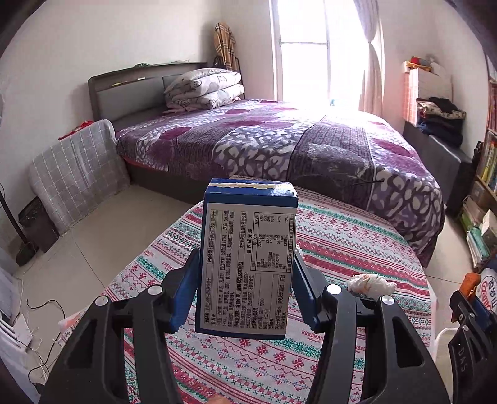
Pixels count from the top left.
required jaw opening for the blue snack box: 5cm.
